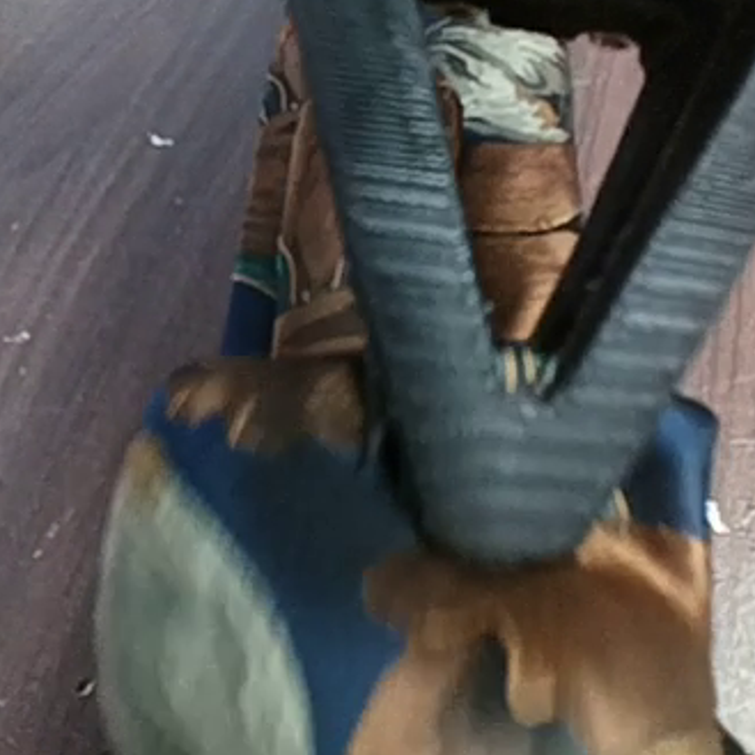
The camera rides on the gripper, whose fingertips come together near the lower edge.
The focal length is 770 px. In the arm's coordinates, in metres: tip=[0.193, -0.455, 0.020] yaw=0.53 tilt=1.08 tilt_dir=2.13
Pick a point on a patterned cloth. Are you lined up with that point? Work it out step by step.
Patterned cloth: at (336, 696)
Where the gripper would land if lowered vertically: (426, 742)
Gap right in the image ≈ -0.005 m
Gap up in the image ≈ -0.002 m
Image right, in the arm's axes = (cos(yaw), sin(yaw)) = (cos(0.53), sin(0.53)) = (0.863, 0.506)
Image up, in the arm's axes = (-sin(yaw), cos(yaw)) = (-0.506, 0.863)
Move = gap right · image right + gap up · image up = -0.005 · (0.863, 0.506) + (-0.002) · (-0.506, 0.863) = (-0.003, -0.004) m
New position = tip + move = (0.193, -0.455) + (-0.003, -0.004) = (0.190, -0.459) m
Distance to move = √((-0.003)² + (-0.004)²) = 0.005 m
Lined up (within 0.02 m)? 0.005 < 0.02, so yes
